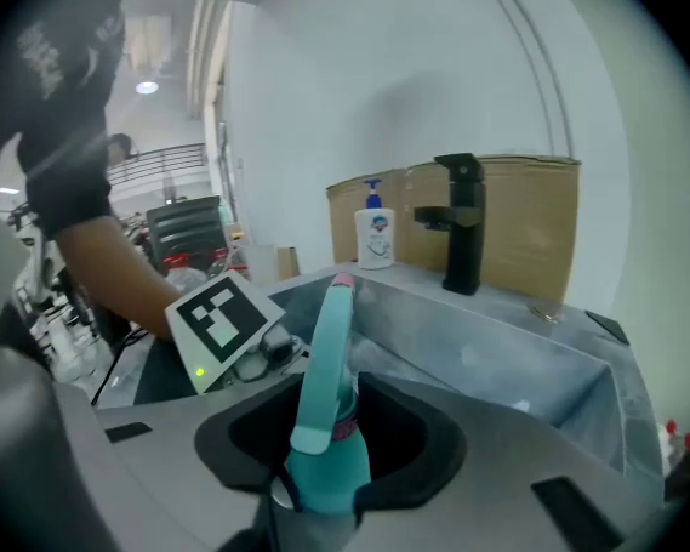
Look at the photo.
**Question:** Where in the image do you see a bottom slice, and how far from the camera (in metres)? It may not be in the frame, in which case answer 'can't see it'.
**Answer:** can't see it

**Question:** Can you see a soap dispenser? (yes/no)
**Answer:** yes

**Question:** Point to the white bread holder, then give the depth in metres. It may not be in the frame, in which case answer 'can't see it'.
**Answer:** can't see it

